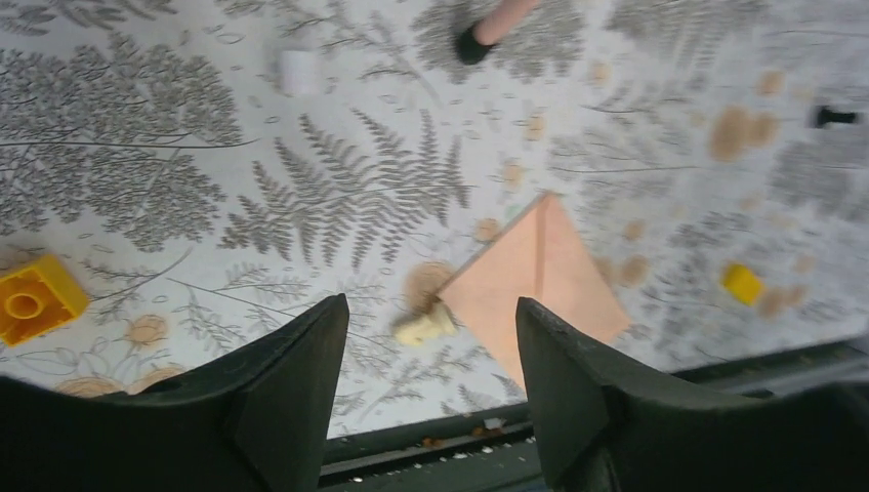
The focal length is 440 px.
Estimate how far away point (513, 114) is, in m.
0.294
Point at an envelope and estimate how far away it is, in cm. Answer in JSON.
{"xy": [535, 263], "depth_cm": 33.5}
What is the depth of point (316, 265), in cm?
27.6
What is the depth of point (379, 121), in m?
0.263
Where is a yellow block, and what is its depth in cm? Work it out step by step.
Location: (43, 299)
Edges: (19, 269), (49, 329)
Size in the image = sqrt((49 - 19)**2 + (329 - 269)**2) = 67 px
Real size ~ 3.2 cm
Depth = focal length * real size / size in the image = 440 * 3.2 / 67 = 21.0 cm
